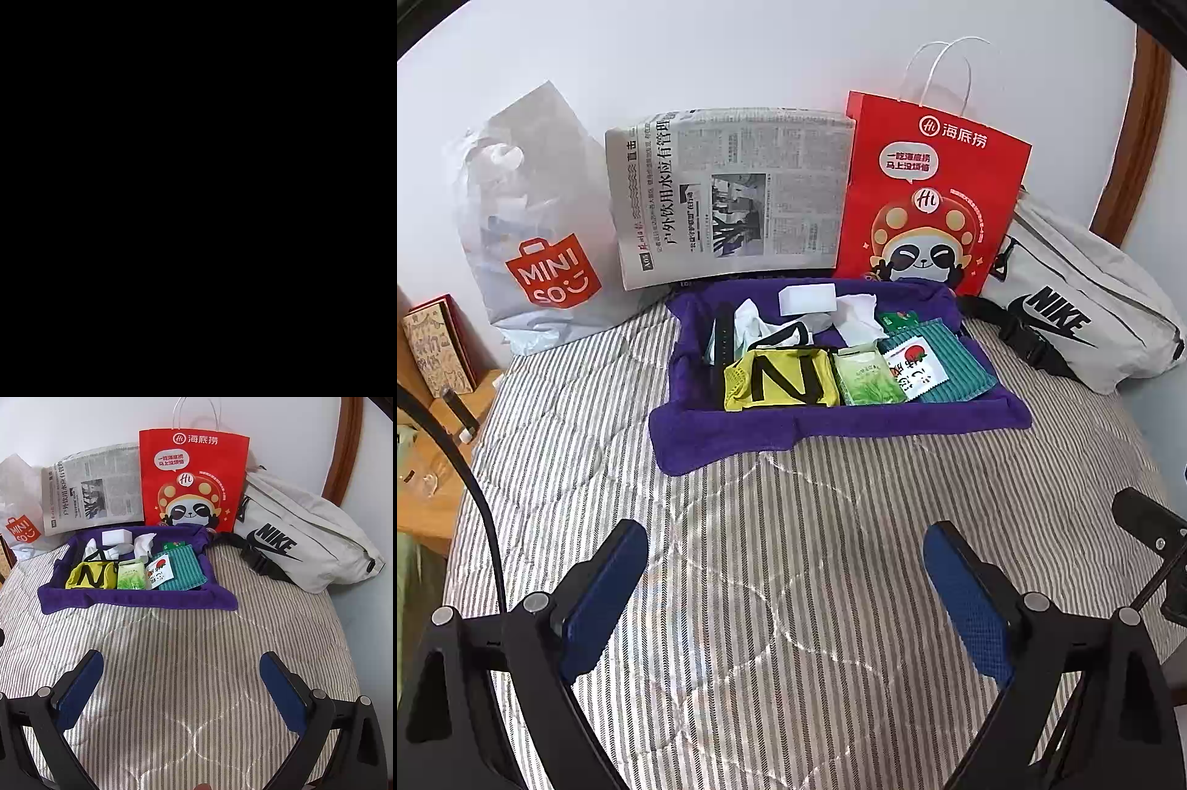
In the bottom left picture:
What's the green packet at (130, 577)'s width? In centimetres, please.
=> Best guess: 5.3 centimetres.
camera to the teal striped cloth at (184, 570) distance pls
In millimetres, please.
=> It's roughly 359 millimetres from the lens.
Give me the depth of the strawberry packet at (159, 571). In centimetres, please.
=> The depth is 35.7 centimetres.
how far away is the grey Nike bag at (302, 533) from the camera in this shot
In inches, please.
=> 12.7 inches.
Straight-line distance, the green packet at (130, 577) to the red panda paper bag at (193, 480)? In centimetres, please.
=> 25.1 centimetres or so.
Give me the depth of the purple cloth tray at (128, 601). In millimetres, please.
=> I'd estimate 333 millimetres.
